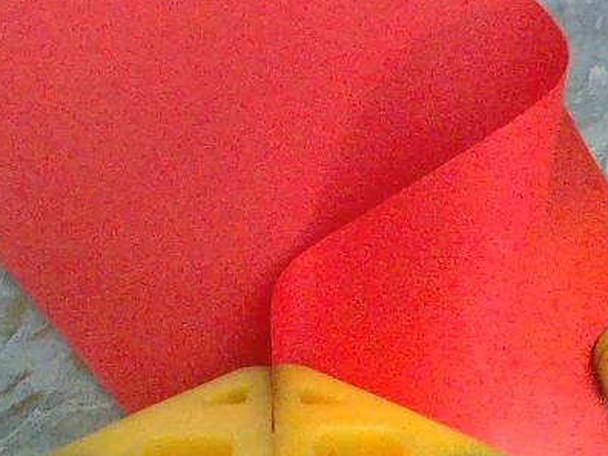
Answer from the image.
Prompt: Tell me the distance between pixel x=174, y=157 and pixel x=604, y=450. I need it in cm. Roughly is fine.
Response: 11 cm

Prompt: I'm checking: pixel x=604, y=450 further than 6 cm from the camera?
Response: yes

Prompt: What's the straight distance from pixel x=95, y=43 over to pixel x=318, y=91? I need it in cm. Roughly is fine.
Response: 4 cm

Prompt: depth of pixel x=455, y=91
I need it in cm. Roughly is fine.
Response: 11 cm

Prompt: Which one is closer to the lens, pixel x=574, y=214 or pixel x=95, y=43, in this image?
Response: pixel x=95, y=43

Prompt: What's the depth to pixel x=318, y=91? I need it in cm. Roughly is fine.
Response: 10 cm

